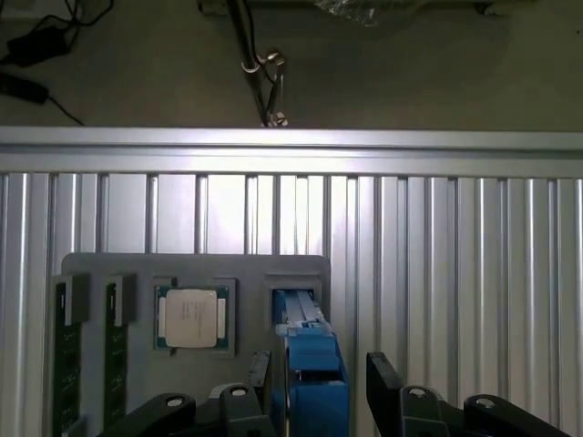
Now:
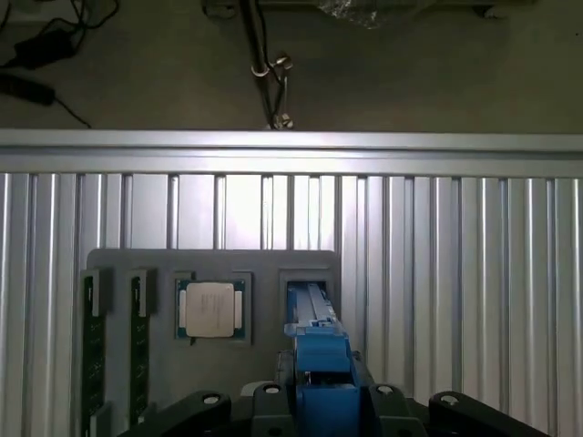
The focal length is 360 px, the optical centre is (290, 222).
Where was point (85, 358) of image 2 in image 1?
[56, 370]
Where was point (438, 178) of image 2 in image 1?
[433, 179]
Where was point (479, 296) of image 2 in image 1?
[477, 303]
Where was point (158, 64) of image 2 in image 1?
[153, 62]
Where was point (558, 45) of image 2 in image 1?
[559, 42]
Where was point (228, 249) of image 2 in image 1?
[210, 254]
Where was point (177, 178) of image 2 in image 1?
[156, 178]
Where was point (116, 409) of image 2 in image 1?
[90, 423]
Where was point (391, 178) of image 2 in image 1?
[383, 179]
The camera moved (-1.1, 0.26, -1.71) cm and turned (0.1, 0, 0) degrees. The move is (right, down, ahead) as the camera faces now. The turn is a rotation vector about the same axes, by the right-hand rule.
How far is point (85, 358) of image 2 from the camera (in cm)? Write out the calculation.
Same point in image 1: (56, 370)
Lens distortion: small
Without the rotation = (56, 370) rotated by (-0.1, 0, 0) degrees = (56, 371)
Parallax in x = 56 − 85 = -29 px
Pixels from centre = 56 − 290 = -234 px
Depth = (focal length × move right − pixels from centre × move ahead) / parallax = (360 × (-1.1) − (-234) × (-1.71)) / (-29) = (-396 − 400.14) / (-29) = -796.14 / (-29) = 27.5 cm
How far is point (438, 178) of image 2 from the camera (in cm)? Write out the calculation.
Same point in image 1: (433, 179)
Lens distortion: small
Without the rotation = (433, 179) rotated by (-0.1, 0, 0) degrees = (433, 180)
Parallax in x = 433 − 438 = -5 px, too small to triangulate
Estimated depth ≈ 30.3 cm
